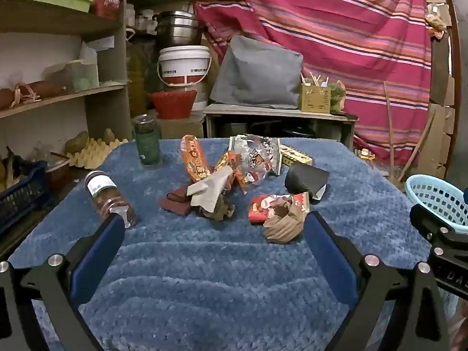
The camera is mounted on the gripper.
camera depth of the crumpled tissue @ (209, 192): 0.318 m
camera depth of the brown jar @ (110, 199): 0.315 m
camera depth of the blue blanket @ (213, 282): 0.218 m
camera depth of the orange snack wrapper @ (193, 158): 0.464 m
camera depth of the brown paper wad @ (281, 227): 0.266 m
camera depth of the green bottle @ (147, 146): 0.502 m
